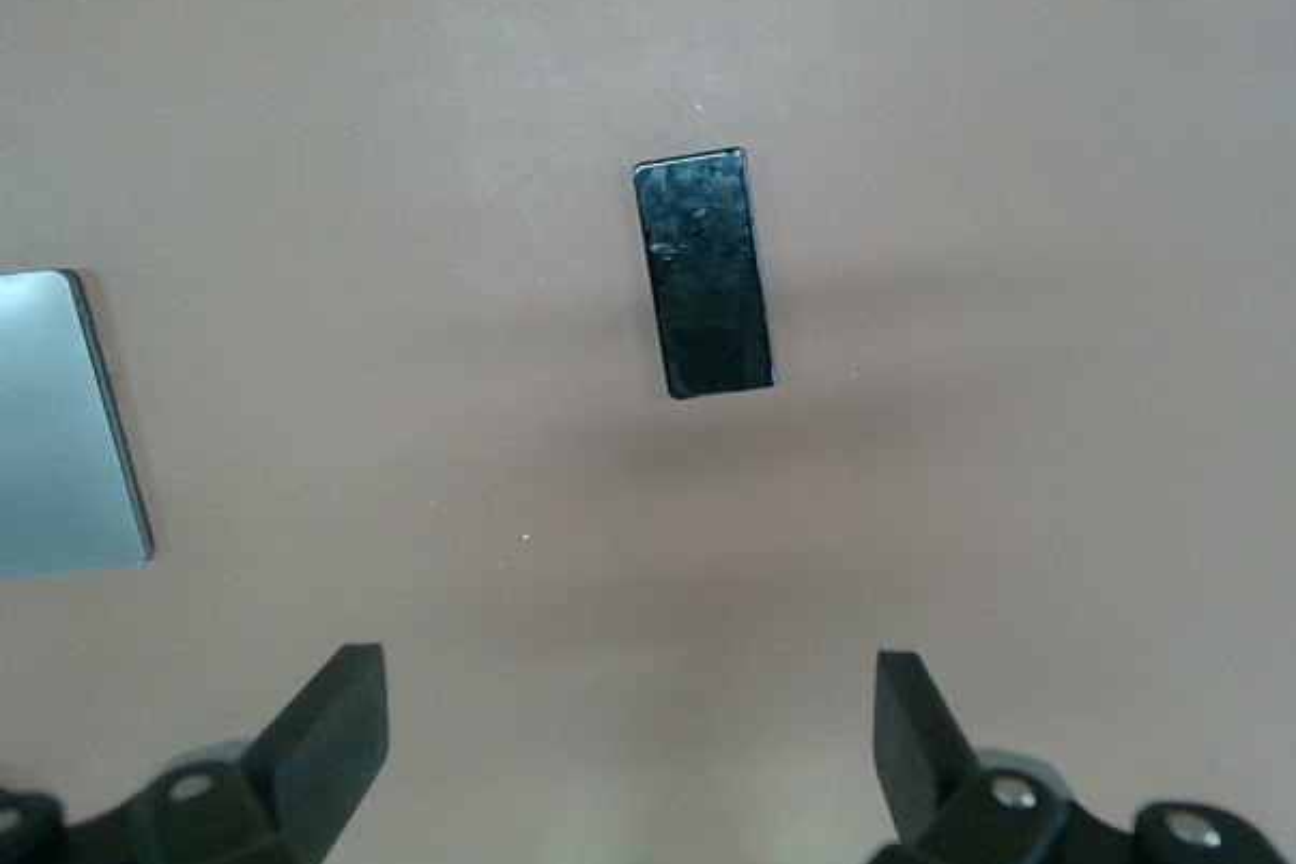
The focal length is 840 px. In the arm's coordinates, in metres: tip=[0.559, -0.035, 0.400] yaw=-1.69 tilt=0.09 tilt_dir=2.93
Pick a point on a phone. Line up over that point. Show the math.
Phone: pixel (690, 196)
Going straight down, the gripper lands at: (675, 333)
Error right in the image ≈ 0.011 m
Error up in the image ≈ 0.089 m
Image right, in the arm's axes = (cos(yaw), sin(yaw)) = (cos(-1.69), sin(-1.69)) = (-0.119, -0.993)
Image up, in the arm's axes = (-sin(yaw), cos(yaw)) = (0.993, -0.119)
Move = error right · image right + error up · image up = 0.011 · (-0.119, -0.993) + 0.089 · (0.993, -0.119) = (0.087, -0.022) m
Target = tip + move = (0.559, -0.035) + (0.087, -0.022) = (0.646, -0.057) m
Distance to move = √(0.087² + (-0.022)²) = 0.090 m
Lined up before the move (within 0.02 m)? 0.090 ≥ 0.02, so no
